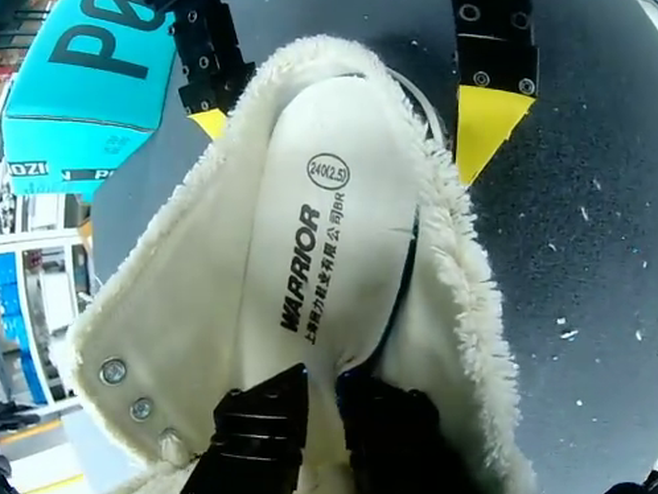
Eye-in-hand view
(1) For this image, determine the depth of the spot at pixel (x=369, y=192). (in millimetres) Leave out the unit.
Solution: 86
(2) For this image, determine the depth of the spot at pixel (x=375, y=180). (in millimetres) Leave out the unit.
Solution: 84
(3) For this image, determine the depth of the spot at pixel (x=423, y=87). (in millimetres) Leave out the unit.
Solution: 98
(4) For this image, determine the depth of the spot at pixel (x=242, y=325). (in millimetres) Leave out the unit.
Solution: 110
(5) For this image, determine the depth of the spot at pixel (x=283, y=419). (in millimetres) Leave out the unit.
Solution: 66
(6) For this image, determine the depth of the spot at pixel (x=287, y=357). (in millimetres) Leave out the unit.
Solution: 105
